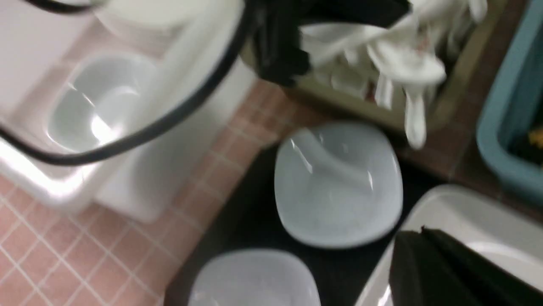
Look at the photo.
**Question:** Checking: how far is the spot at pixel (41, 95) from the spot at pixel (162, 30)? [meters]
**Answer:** ~0.259 m

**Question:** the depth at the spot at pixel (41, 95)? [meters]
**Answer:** ~0.593 m

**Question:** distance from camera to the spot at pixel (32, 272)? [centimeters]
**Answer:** ~46.3 cm

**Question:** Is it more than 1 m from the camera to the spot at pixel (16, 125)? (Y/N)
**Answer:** N

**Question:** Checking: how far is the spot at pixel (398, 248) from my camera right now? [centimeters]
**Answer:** ~10.3 cm

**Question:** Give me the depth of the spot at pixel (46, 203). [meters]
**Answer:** ~0.318 m

